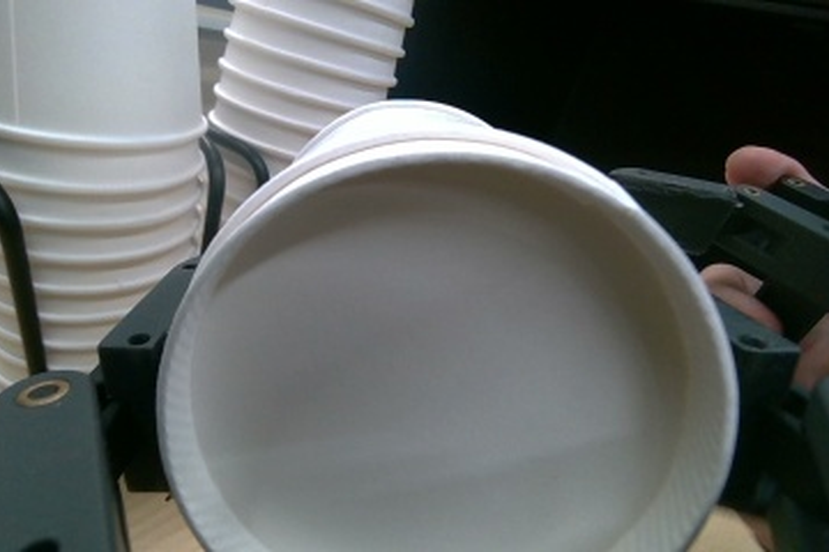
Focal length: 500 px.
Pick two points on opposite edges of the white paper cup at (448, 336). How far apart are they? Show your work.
True span: about 7.7 cm
Endpoints: (169, 336), (724, 336)
Span in pixels = 724 - 169 = 555 px
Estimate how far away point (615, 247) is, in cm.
7.0
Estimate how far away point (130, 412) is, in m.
0.077
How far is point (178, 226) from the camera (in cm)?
19.6
